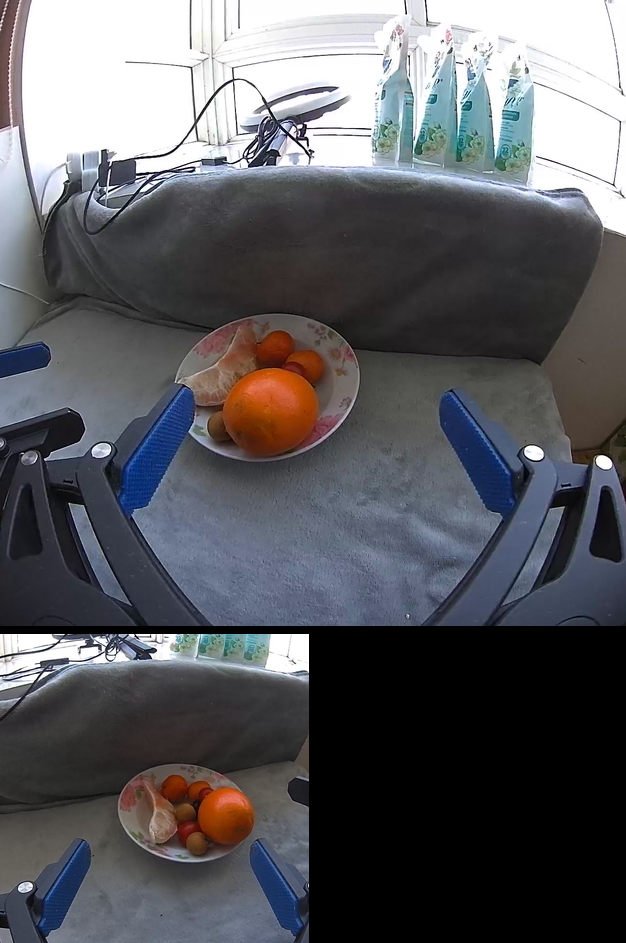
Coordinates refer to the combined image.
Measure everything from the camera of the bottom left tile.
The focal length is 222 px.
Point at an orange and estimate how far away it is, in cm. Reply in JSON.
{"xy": [226, 815], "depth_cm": 21.8}
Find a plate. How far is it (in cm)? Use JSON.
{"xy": [127, 800], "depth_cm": 29.6}
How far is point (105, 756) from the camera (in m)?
0.292
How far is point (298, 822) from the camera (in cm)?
31.1
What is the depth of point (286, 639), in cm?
103.2
